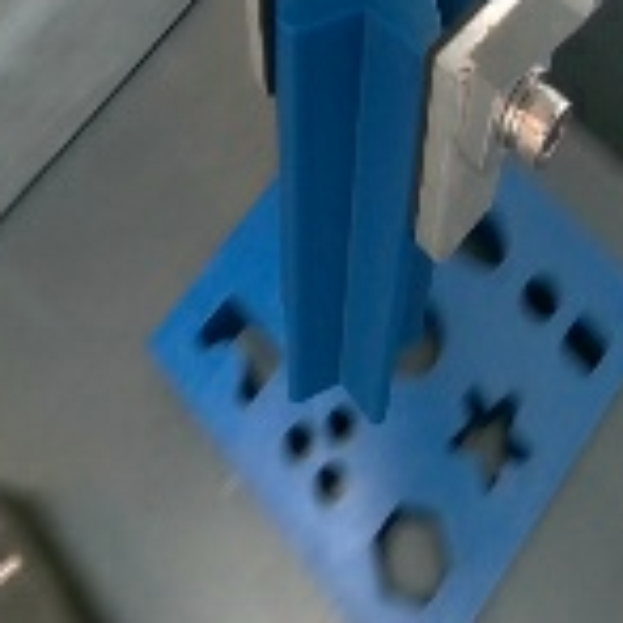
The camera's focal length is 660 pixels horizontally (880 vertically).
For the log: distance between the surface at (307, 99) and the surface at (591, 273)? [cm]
32.9 cm.
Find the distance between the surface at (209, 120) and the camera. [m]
0.523 m.
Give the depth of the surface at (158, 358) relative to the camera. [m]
0.426 m.
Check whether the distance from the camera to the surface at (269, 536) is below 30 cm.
No.
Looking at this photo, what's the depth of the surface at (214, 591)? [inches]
17.1 in.
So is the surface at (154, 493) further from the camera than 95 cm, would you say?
No.
